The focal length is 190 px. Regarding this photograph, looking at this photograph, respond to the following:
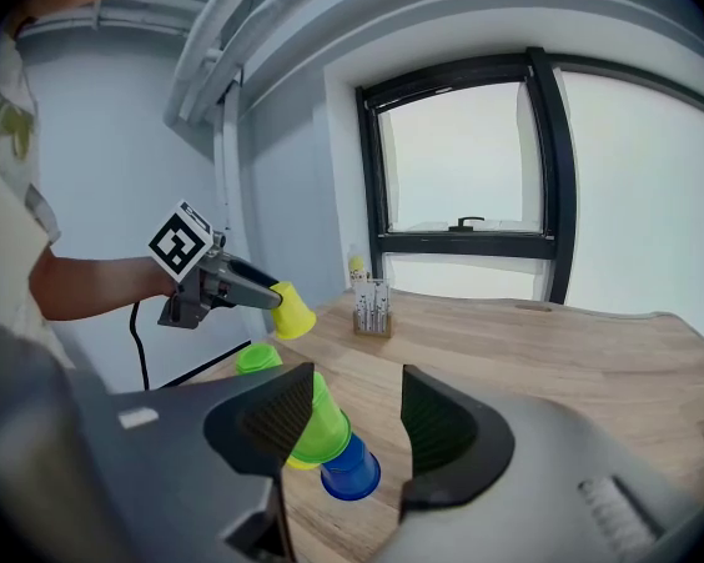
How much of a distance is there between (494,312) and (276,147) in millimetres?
1294

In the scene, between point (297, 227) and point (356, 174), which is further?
point (297, 227)

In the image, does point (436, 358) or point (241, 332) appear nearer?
point (436, 358)

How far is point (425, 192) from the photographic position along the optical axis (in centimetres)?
87.2

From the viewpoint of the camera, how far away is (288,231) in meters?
1.037

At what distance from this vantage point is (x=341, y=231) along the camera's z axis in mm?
815

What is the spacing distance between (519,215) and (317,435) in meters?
1.021

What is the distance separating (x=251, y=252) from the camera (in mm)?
1279

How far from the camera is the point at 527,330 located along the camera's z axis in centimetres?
36.5

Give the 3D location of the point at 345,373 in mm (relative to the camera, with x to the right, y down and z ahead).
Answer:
(-14, 186, 358)

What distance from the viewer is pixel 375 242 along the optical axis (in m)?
1.019

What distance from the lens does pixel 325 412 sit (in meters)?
0.146

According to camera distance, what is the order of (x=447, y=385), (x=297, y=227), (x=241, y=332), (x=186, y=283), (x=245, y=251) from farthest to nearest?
(x=241, y=332)
(x=245, y=251)
(x=297, y=227)
(x=186, y=283)
(x=447, y=385)

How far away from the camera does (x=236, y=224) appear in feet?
3.305

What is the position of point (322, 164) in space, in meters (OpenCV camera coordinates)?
(-0.133, -0.519, 0.742)

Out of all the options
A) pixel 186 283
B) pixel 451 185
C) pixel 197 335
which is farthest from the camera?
pixel 197 335

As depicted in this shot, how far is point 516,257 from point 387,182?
2.451 feet

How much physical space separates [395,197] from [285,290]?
907 millimetres

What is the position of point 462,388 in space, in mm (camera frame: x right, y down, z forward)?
(44, 43, 63)

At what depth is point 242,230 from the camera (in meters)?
1.043

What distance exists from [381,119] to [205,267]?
3.694 ft

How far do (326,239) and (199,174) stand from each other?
122.8 cm

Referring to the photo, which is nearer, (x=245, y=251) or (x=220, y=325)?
(x=245, y=251)
